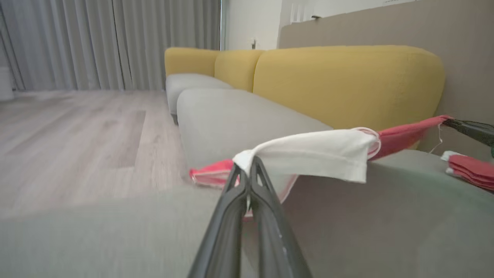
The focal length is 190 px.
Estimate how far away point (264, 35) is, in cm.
188.3
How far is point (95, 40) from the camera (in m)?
2.566
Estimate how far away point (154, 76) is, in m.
3.055
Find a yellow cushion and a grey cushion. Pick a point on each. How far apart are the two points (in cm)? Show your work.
Yellow cushion: at (356, 86), depth ≈ 71.9 cm
Grey cushion: at (174, 86), depth ≈ 161.5 cm
Difference in the image plane ≈ 108.6 cm
Depth difference = 161.5 - 71.9 = 89.6 cm
Total distance = sqrt(difference in the image plane^2 + depth difference^2) = sqrt(108.6^2 + 89.6^2) = 140.8 cm
